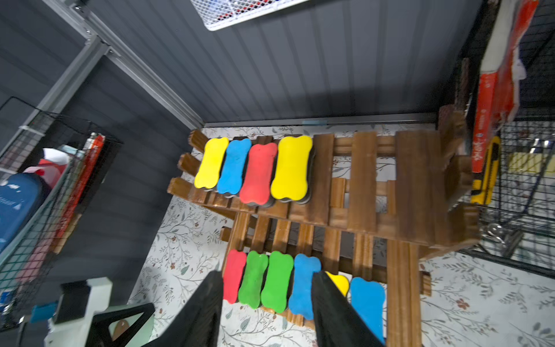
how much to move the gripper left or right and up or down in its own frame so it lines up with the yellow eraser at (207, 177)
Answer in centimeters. 8.4 cm to the left, 3.7 cm down.
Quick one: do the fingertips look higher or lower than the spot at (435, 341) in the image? Higher.
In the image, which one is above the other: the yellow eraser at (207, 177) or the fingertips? The yellow eraser at (207, 177).
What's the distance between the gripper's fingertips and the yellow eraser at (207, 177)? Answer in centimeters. Approximately 18.9 cm.
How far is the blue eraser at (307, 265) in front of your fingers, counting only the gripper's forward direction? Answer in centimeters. Approximately 13.1 cm.
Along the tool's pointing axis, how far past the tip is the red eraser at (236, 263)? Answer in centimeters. Approximately 16.3 cm.
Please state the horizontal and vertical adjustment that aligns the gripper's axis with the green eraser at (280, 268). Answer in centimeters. 1.6 cm to the right, 16.6 cm down.
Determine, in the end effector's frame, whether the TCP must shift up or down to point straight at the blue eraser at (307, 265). Down.
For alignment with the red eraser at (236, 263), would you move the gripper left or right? Left.
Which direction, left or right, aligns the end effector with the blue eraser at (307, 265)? Right.
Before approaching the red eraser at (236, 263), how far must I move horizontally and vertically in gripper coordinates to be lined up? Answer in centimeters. 5.6 cm to the left, 18.7 cm down.
